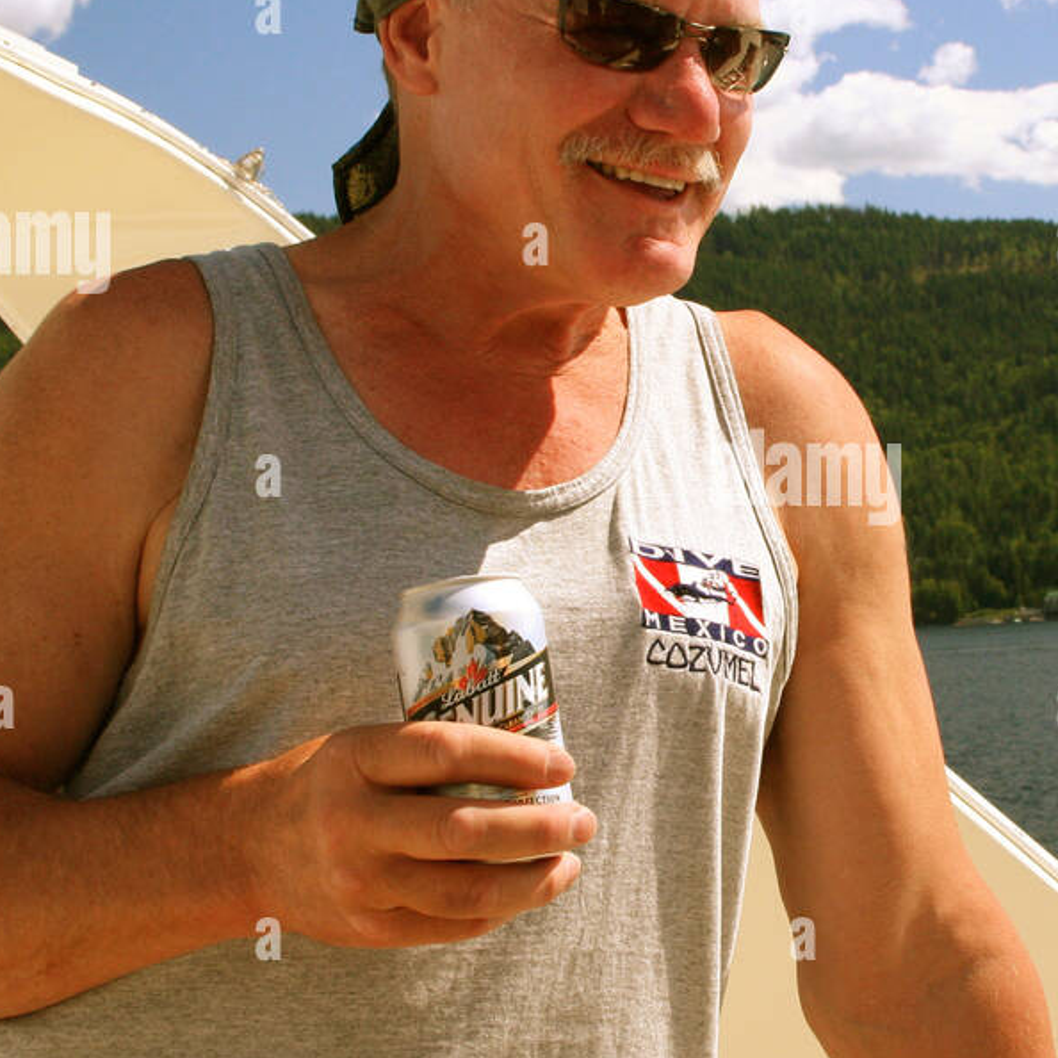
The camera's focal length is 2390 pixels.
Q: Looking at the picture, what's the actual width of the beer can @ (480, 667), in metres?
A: Maybe 0.067 metres.
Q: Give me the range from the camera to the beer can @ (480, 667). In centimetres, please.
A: About 100.6 centimetres.
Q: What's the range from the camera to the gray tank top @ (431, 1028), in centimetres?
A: Roughly 106.9 centimetres from the viewpoint.
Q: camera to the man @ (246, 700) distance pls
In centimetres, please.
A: It's 105.7 centimetres away.
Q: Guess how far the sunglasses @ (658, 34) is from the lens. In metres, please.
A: It's 1.154 metres away.
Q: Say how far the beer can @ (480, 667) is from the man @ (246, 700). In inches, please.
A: Approximately 4.8 inches.
